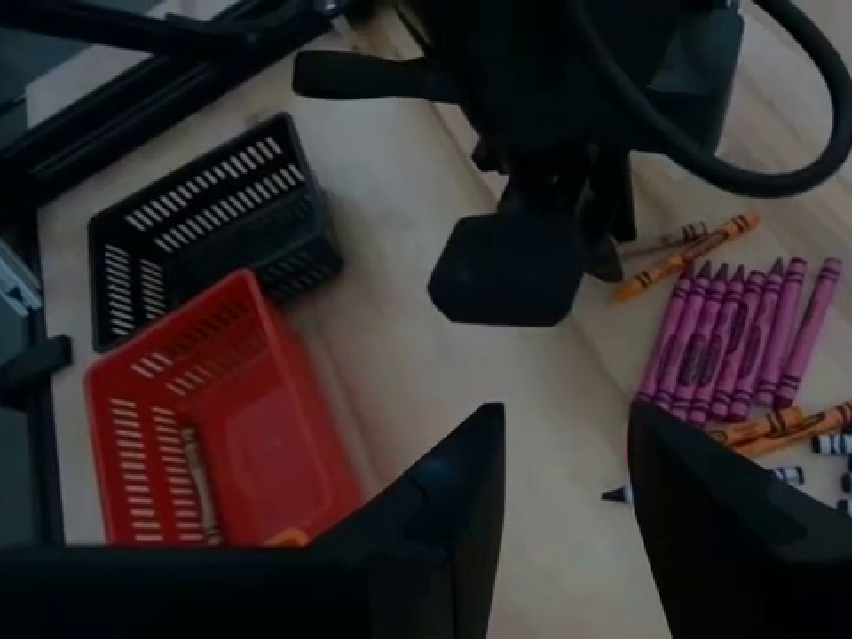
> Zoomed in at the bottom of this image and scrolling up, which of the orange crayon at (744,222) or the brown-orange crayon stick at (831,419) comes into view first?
The brown-orange crayon stick.
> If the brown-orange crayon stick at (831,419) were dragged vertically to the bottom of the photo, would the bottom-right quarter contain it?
Yes.
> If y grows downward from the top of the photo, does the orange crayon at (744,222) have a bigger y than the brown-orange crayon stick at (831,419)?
No.
